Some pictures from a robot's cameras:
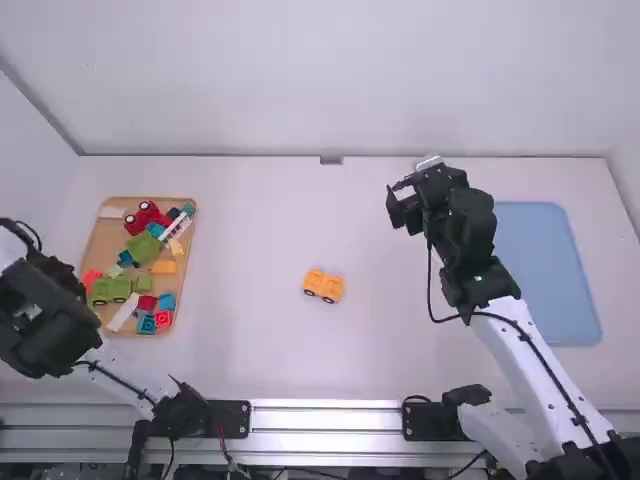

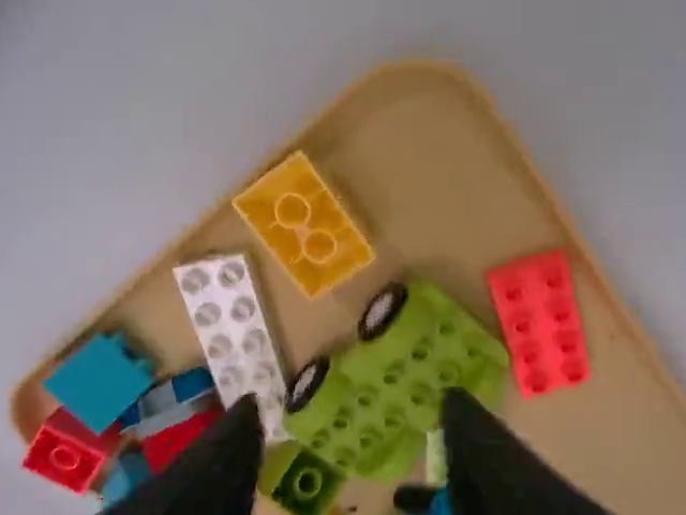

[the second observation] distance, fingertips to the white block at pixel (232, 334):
11.1 cm.
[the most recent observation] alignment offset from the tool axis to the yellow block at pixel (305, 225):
Left 1.9 cm, up 1.4 cm.
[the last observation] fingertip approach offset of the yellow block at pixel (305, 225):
8.0 cm.
